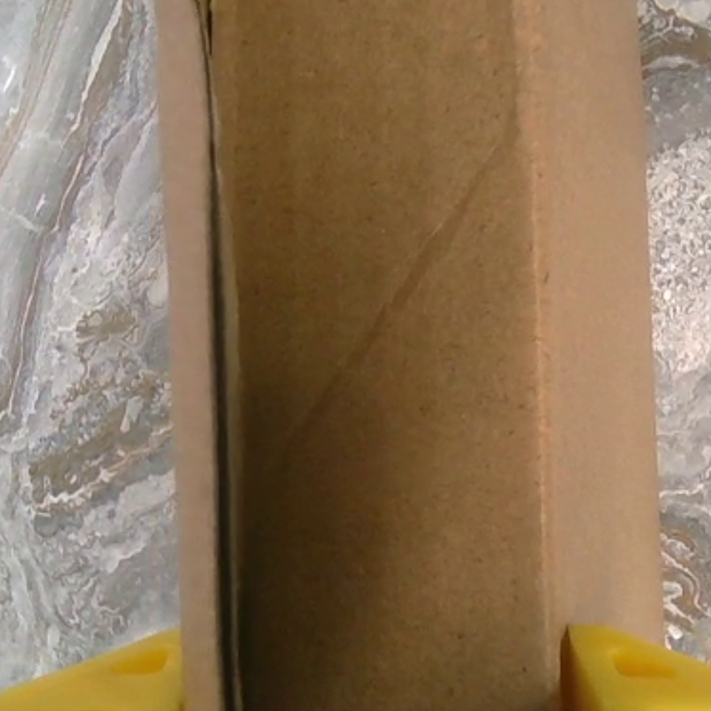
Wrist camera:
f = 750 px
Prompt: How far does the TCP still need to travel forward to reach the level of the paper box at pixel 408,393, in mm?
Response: 5 mm

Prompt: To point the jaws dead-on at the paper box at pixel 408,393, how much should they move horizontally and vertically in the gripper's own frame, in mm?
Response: 2 mm right, then 36 mm up

